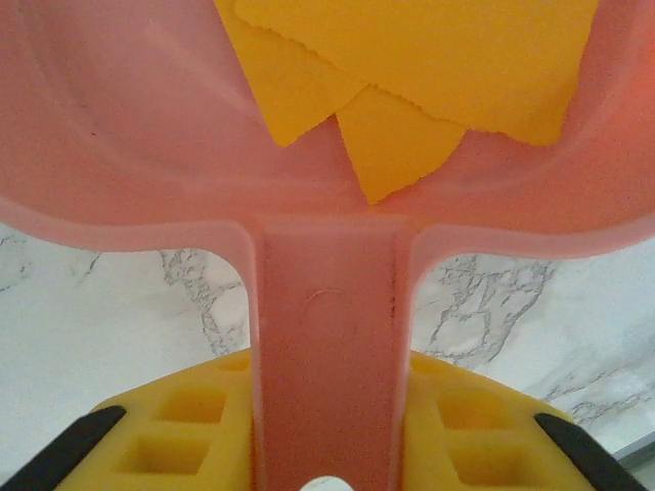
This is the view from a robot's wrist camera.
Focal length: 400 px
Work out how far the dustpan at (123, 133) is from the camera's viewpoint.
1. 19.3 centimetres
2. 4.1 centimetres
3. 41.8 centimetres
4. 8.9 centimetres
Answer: 4
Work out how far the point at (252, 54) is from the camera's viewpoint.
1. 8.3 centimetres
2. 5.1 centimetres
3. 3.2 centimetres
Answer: 1
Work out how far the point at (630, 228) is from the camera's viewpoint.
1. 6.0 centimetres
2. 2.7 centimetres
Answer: 1
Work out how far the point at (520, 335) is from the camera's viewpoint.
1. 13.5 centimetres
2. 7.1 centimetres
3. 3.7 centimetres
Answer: 1
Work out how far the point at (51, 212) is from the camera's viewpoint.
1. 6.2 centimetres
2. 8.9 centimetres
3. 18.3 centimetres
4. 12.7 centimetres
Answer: 1
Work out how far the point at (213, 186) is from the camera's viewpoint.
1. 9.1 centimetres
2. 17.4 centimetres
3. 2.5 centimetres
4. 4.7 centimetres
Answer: 1
